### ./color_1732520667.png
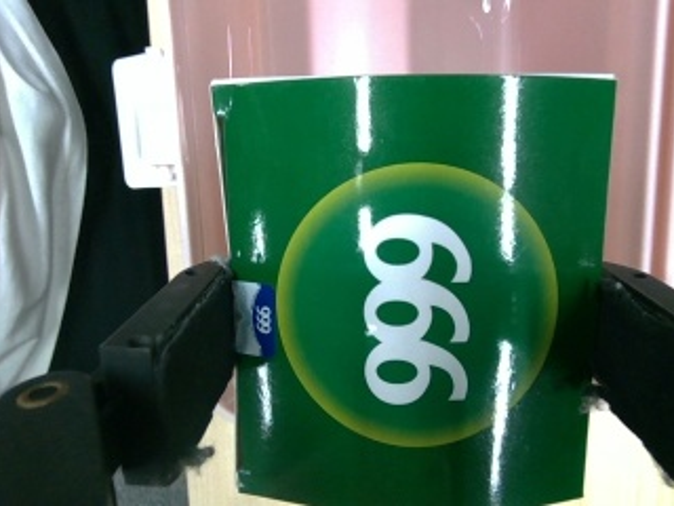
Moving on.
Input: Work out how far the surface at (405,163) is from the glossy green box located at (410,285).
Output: about 2.2 centimeters
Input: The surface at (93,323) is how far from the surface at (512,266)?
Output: about 35.6 centimeters
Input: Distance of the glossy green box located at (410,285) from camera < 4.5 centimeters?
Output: no
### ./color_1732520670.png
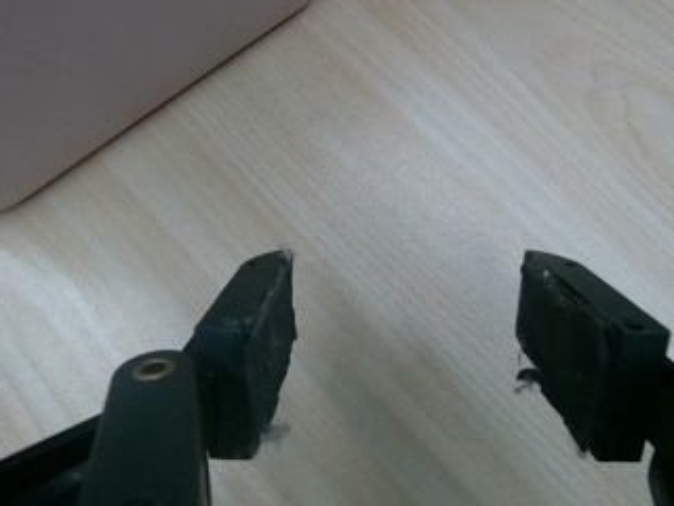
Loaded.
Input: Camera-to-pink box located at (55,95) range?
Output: about 11.9 centimeters
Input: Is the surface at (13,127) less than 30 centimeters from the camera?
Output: yes
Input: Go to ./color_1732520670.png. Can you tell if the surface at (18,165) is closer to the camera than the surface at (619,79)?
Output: yes
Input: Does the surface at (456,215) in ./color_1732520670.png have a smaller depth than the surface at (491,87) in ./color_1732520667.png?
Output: no
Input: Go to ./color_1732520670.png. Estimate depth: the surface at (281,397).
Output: about 12.5 centimeters
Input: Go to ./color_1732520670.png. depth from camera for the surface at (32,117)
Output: about 11.8 centimeters
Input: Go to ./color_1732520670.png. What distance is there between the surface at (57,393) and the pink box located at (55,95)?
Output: about 7.7 centimeters
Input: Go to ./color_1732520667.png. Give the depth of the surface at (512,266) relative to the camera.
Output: about 8.3 centimeters
